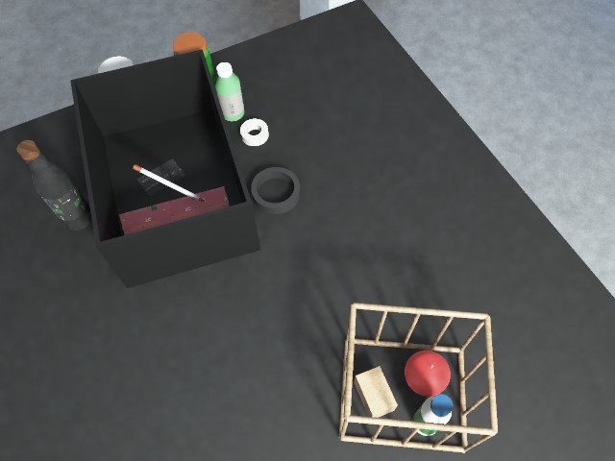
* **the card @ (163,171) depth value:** 1173 millimetres
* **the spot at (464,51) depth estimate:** 2580 millimetres
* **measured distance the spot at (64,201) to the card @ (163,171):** 217 millimetres
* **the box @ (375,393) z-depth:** 906 millimetres
